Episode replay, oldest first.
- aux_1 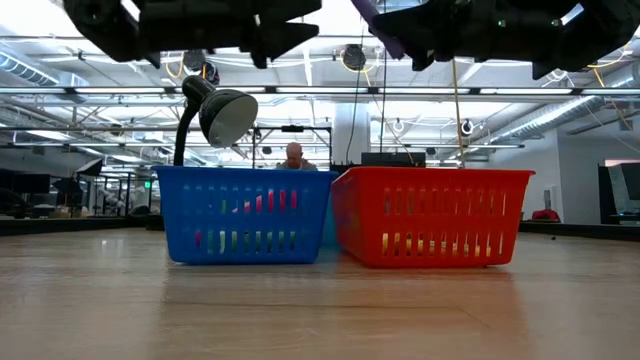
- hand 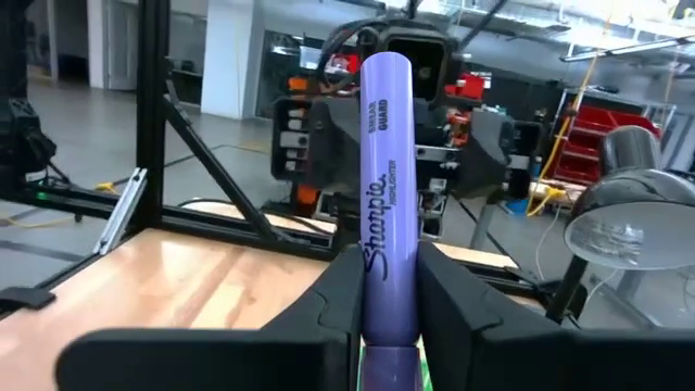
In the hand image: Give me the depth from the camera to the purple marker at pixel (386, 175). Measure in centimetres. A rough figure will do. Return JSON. {"value_cm": 10}
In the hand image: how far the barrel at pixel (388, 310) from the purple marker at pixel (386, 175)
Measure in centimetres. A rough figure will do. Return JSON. {"value_cm": 4}
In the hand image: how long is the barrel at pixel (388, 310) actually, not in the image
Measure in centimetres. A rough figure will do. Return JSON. {"value_cm": 9}
